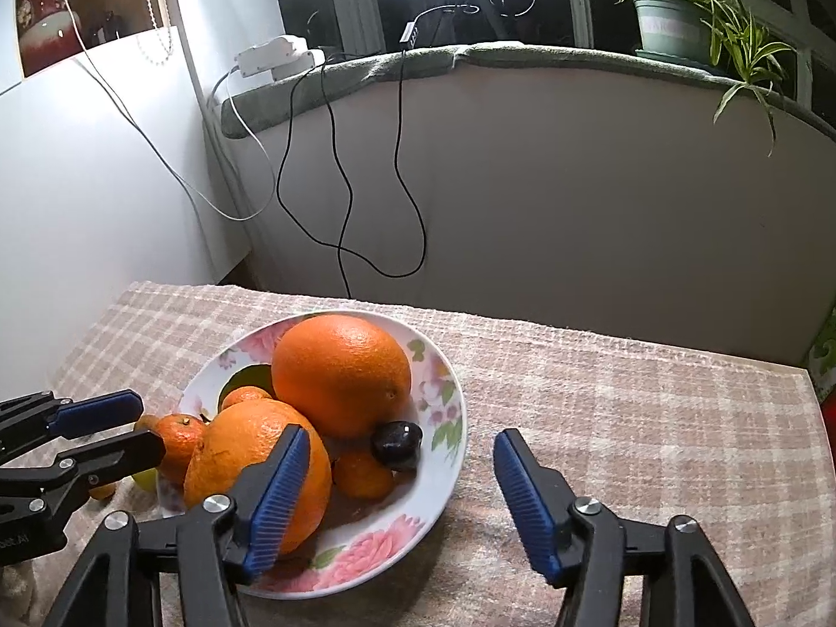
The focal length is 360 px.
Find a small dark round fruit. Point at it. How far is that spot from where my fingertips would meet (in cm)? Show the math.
Where the fingertips would meet: pixel (401, 440), depth: about 12.9 cm
Small dark round fruit: pixel (394, 442), depth: about 15.7 cm
Ahead = object depth - fingertip depth = 15.7 - 12.9 = 2.8 cm
Right of the fingertips: about -0.3 cm
Down from the fingertips: about 0.9 cm
Straight-line distance = sqrt(ahead^2 + right^2 + down^2) = sqrt(2.8^2 + (-0.3)^2 + 0.9^2) = 3.0 cm
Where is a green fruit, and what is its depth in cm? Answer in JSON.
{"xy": [149, 485], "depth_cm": 18.1}
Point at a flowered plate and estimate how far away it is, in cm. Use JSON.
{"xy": [358, 540], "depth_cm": 14.0}
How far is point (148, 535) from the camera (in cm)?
6.2
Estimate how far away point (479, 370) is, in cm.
22.6
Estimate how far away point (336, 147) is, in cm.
47.2
